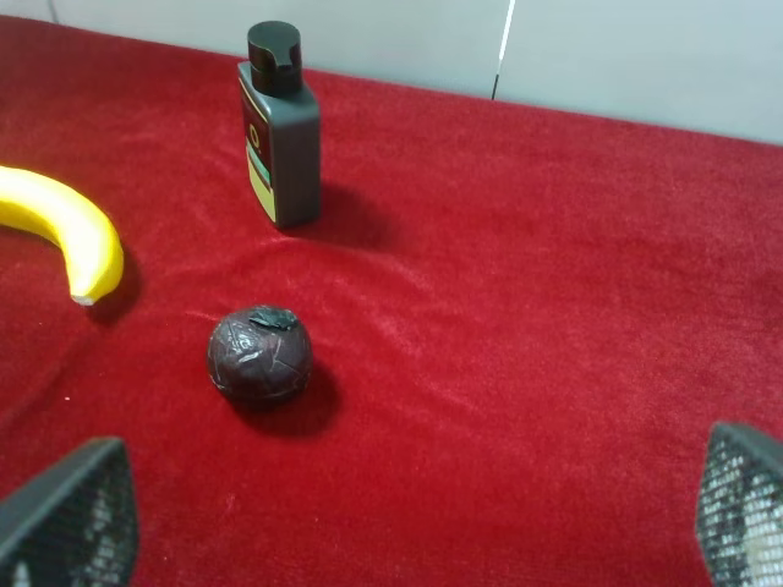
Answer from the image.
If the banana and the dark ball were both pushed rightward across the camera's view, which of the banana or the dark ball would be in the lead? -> the dark ball
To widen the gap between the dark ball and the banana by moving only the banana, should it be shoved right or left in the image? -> left
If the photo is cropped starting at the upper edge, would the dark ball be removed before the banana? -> no
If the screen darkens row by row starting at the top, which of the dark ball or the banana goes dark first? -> the banana
